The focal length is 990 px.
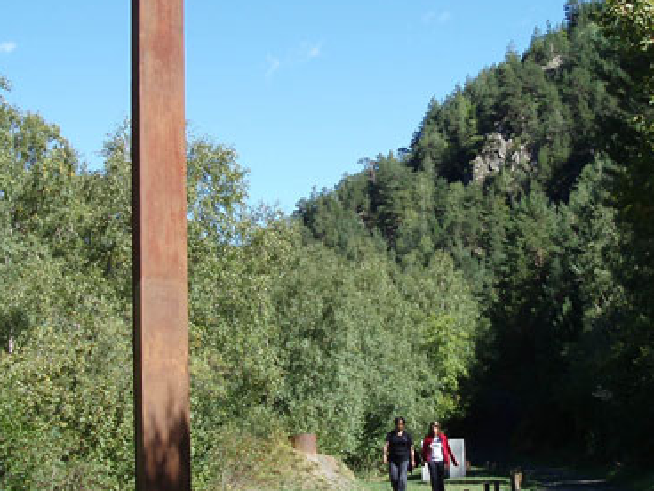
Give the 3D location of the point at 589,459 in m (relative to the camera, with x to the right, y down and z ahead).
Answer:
(15.16, 12.39, 56.73)

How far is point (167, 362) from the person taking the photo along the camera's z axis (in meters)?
17.1

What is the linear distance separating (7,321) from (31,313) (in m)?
0.88

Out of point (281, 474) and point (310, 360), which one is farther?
point (310, 360)

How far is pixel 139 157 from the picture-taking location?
17354mm

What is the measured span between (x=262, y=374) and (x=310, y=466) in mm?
3592

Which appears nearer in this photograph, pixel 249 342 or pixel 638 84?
pixel 638 84

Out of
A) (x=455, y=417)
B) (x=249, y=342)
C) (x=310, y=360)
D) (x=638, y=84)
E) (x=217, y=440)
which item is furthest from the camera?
(x=455, y=417)

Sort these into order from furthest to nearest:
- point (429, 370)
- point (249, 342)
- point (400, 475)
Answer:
point (429, 370), point (249, 342), point (400, 475)

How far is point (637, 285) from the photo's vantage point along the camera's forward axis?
24.5 m

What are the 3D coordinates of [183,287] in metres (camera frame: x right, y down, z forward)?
(-2.50, 0.73, 17.35)

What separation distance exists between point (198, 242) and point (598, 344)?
974 inches

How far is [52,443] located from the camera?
72.2 ft

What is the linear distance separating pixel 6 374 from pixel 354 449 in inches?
828

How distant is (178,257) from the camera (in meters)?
17.4

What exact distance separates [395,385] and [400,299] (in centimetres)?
1429

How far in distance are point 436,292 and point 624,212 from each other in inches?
2362

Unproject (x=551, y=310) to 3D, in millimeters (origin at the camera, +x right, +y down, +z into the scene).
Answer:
(17223, 4976, 75478)

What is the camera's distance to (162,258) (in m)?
17.2

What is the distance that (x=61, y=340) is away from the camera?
24118 millimetres

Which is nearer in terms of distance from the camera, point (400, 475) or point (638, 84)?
point (638, 84)

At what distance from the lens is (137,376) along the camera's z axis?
16918 mm

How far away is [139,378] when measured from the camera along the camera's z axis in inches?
662
